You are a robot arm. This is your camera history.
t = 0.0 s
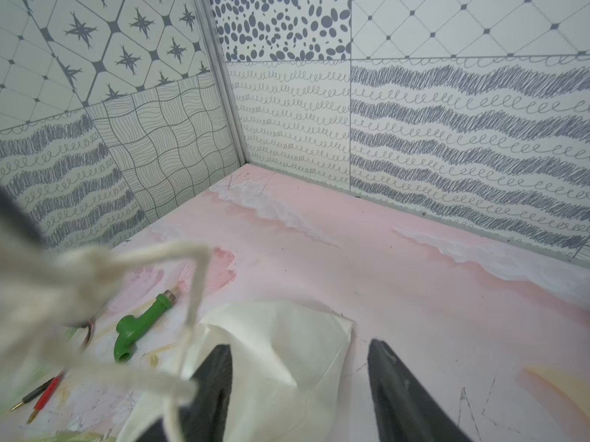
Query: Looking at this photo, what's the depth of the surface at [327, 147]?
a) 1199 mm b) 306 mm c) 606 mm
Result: c) 606 mm
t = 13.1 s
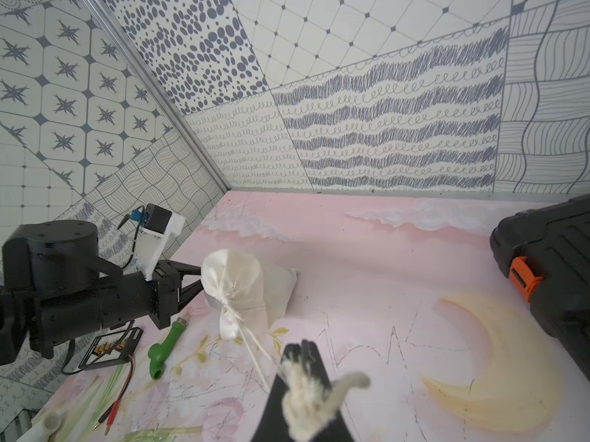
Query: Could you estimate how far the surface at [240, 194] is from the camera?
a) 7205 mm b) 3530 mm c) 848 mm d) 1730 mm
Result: c) 848 mm
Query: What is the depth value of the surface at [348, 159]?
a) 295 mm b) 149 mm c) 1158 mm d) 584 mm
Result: d) 584 mm
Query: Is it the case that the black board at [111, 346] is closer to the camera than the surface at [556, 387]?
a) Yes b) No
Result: b) No
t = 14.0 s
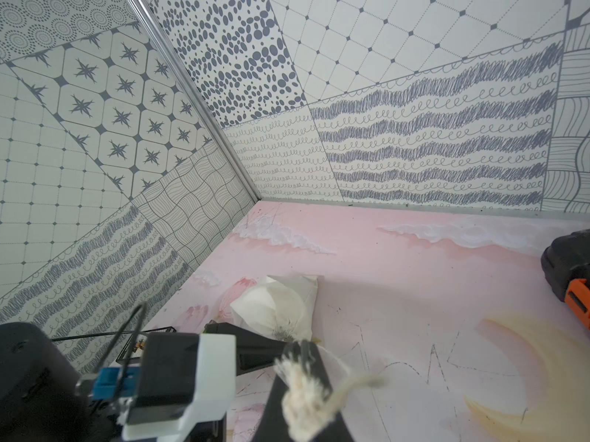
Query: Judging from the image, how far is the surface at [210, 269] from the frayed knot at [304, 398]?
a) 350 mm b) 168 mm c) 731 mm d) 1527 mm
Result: c) 731 mm
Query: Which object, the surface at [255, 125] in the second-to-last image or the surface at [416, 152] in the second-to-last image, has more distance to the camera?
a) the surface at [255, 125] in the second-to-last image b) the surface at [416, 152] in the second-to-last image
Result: a) the surface at [255, 125] in the second-to-last image
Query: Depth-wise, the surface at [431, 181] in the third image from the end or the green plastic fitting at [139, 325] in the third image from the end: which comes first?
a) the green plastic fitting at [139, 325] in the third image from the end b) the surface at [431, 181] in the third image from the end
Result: a) the green plastic fitting at [139, 325] in the third image from the end
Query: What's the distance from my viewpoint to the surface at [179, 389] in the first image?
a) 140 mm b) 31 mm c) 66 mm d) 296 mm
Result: c) 66 mm
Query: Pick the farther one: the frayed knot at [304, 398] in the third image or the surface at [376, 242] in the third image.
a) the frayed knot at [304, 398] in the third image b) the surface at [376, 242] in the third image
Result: b) the surface at [376, 242] in the third image
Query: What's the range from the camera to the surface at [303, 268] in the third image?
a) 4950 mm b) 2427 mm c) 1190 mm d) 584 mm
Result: d) 584 mm
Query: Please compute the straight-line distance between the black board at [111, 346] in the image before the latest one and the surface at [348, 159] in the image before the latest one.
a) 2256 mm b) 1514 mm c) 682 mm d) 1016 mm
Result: c) 682 mm
